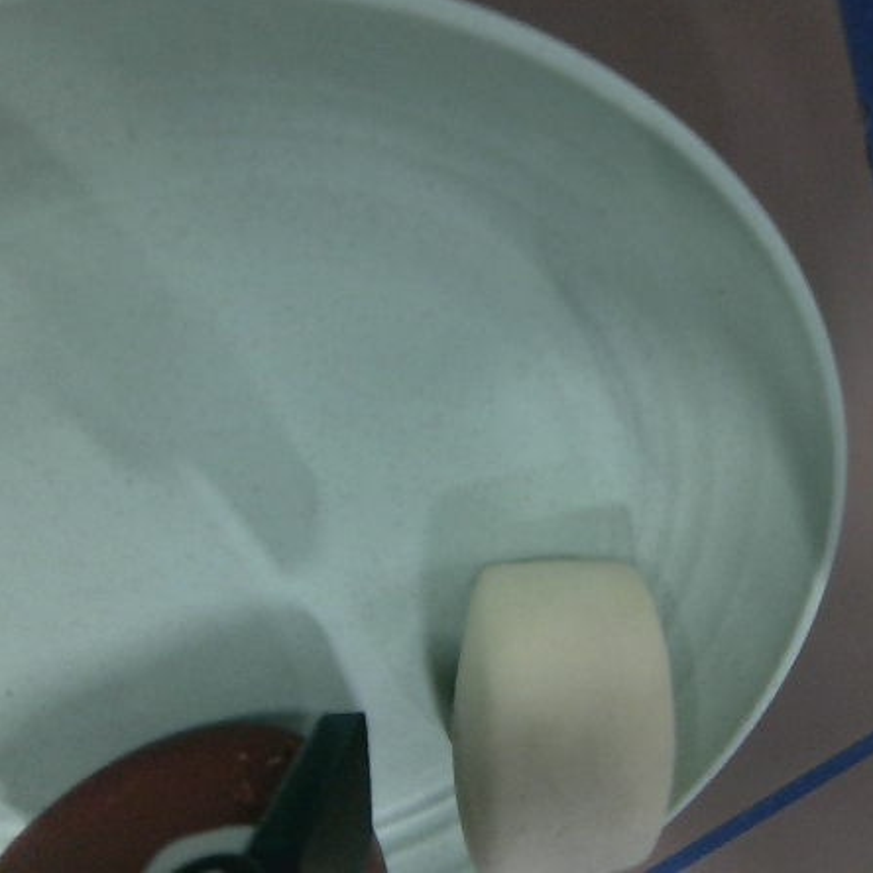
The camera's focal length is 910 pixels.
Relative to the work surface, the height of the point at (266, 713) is 0.0 cm.
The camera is 13.8 cm above the work surface.
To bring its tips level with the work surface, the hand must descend 3.9 cm.
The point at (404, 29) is 2.0 cm above the work surface.
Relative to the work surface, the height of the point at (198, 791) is 2.2 cm.
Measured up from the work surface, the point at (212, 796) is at 2.4 cm.
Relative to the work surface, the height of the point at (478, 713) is 2.8 cm.
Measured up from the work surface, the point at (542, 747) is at 3.7 cm.
